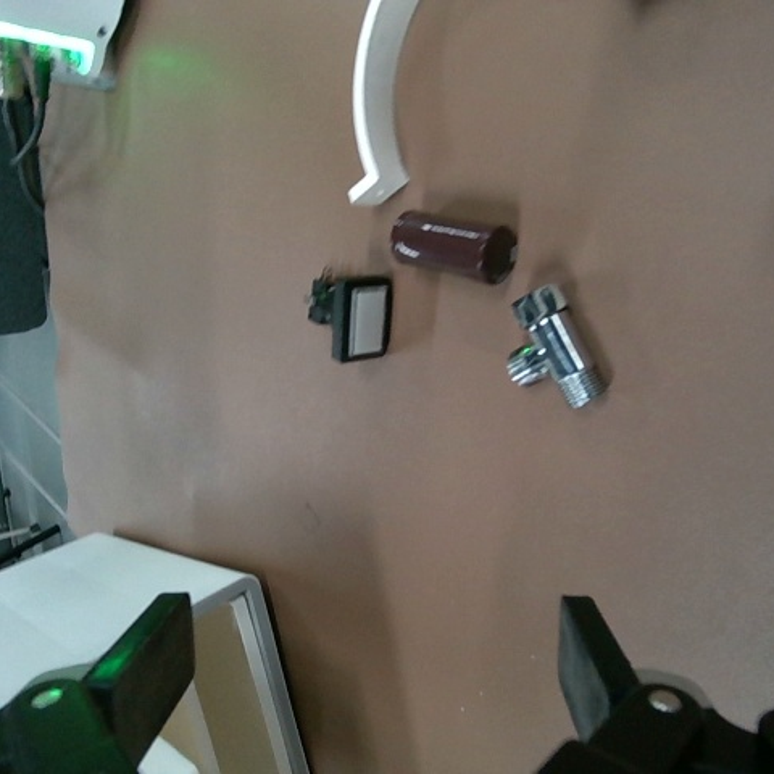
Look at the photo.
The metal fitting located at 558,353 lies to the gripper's right.
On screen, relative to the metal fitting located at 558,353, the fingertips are lower.
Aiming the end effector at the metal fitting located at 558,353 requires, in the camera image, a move up.
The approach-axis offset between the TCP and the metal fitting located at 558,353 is 13.3 centimeters.
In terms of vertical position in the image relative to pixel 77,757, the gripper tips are further up.
